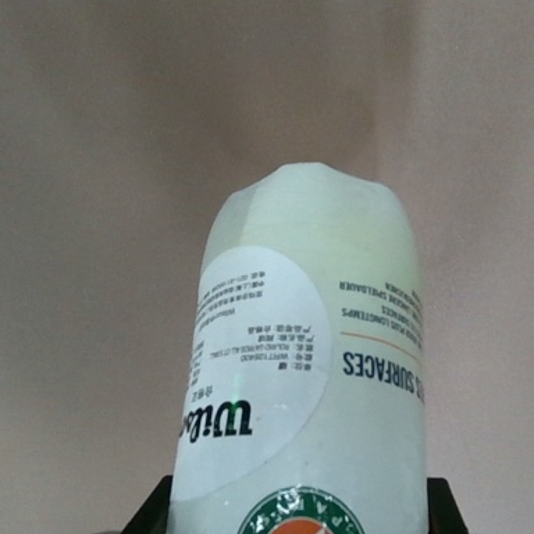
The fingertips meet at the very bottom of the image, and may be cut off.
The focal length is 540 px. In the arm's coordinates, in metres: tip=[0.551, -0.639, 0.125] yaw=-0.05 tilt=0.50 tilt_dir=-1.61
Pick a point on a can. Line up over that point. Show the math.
Can: at (303, 463)
Spot straight below the gripper: (314, 295)
Offset right in the picture ~ 0.003 m
Offset up in the picture ~ 0.052 m (measured parallel to the ground, though from here the point appears below the landing spot)
Picture right, in the arm's axes = (cos(yaw), sin(yaw)) = (cos(-0.05), sin(-0.05)) = (0.999, -0.050)
Picture up, in the arm's axes = (-sin(yaw), cos(yaw)) = (0.050, 0.999)
Move = offset right * picture right + offset up * picture up = 0.003 * (0.999, -0.050) + 0.052 * (0.050, 0.999) = (0.006, 0.052) m
New position = tip + move = (0.551, -0.639) + (0.006, 0.052) = (0.557, -0.587) m
Length of the move = sqrt(0.006**2 + 0.052**2) = 0.052 m
Lined up before moving (within 0.02 m)? 0.052 >= 0.02, so no
